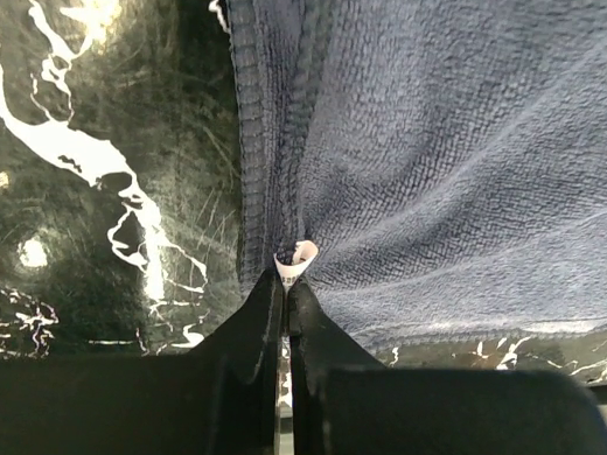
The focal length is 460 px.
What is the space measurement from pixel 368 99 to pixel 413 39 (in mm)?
17

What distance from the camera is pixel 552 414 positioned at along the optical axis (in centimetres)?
3.3

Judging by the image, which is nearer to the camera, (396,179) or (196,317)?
(396,179)

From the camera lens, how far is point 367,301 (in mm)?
176

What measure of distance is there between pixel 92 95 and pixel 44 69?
10 mm

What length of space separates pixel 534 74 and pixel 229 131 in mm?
75

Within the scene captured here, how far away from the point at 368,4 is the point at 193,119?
0.155ft

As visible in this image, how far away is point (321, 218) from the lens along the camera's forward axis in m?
0.14

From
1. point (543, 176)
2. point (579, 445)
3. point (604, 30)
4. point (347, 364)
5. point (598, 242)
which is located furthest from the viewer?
point (598, 242)

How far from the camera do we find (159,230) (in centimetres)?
13.5

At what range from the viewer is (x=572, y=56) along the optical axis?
4.25 inches

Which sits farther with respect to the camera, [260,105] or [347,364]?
[260,105]

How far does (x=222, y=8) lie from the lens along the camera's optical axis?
0.09m

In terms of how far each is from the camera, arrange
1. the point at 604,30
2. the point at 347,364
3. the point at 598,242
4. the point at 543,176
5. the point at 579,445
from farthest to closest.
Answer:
the point at 598,242, the point at 543,176, the point at 604,30, the point at 347,364, the point at 579,445

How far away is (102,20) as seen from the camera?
8.9cm

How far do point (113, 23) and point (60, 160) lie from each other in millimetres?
40

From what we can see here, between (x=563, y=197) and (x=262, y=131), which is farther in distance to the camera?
(x=563, y=197)

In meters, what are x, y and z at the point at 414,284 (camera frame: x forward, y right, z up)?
(0.170, 0.041, -0.021)

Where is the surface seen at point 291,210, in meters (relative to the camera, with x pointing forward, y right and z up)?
(0.132, -0.004, 0.005)

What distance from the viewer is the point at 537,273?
179 millimetres

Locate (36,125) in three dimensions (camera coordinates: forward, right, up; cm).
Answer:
(10.3, -6.2, 2.4)

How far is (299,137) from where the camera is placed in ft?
0.38
